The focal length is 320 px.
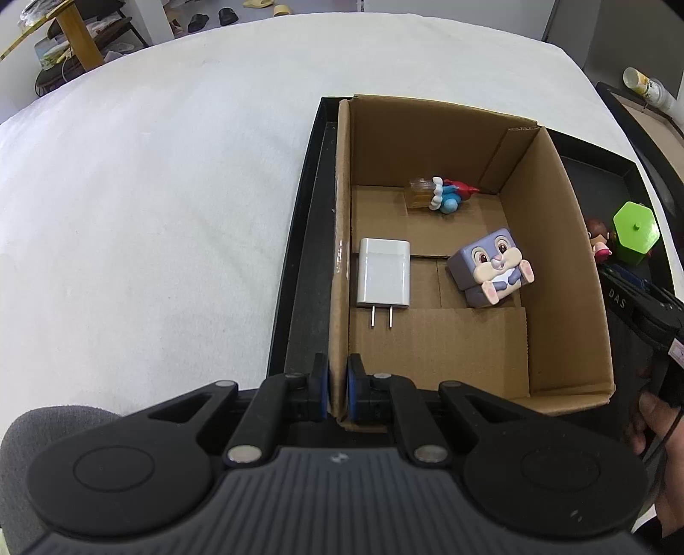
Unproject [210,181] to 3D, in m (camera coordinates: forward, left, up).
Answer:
(0.296, 0.130, 0.106)

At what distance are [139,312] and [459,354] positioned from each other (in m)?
0.268

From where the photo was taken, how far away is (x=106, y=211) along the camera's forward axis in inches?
11.62

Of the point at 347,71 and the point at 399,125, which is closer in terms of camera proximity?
the point at 399,125

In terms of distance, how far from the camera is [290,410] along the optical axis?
0.094 metres

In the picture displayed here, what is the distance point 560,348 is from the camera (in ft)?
0.556

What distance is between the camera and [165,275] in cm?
26.0

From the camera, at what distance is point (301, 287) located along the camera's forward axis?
24.4cm

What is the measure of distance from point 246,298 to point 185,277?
0.207 ft

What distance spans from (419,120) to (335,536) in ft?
0.736

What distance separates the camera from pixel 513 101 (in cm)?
33.7

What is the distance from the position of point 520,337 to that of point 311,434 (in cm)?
16.8

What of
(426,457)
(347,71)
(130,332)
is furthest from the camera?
(347,71)

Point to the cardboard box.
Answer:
(342, 239)

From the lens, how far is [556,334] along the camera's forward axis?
0.574 feet

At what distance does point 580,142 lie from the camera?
0.264m

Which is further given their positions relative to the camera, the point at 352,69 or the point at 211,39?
the point at 211,39

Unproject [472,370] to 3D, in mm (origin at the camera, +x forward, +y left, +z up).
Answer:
(207, -95, -60)
